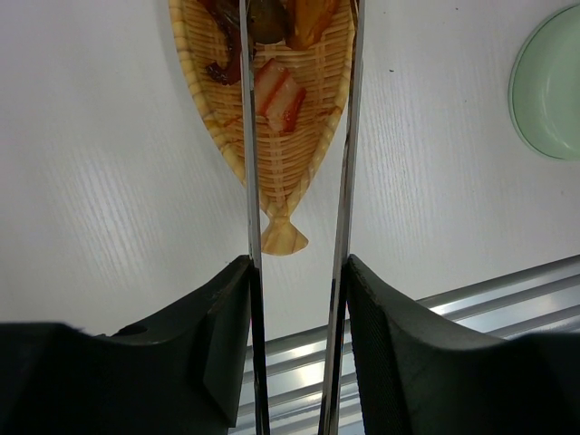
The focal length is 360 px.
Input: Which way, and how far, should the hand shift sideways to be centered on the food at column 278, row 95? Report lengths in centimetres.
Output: Left by 1.2cm.
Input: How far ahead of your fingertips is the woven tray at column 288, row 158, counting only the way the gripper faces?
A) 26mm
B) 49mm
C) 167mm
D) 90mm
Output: D
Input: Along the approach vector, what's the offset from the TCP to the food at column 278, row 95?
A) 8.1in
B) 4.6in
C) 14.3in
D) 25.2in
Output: B
